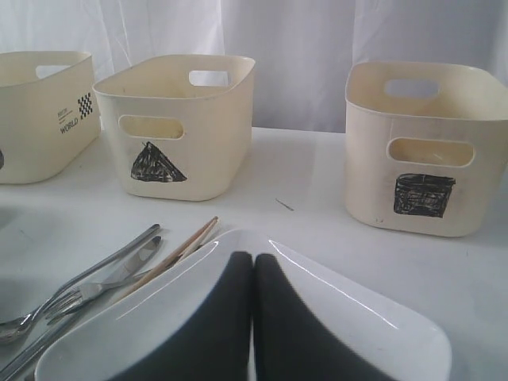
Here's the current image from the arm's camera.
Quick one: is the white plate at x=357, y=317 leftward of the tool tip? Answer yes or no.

No.

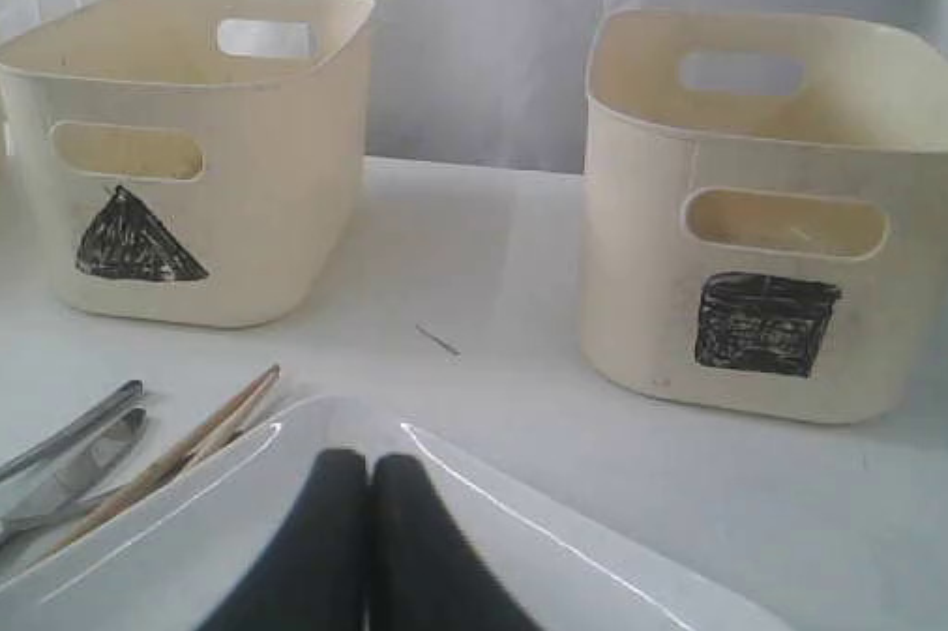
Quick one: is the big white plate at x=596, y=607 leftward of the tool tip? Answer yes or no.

No.

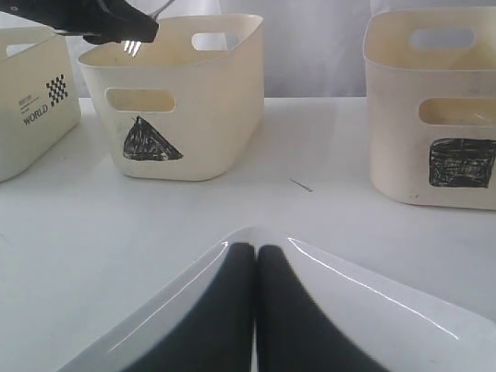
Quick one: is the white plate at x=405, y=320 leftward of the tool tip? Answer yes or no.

No.

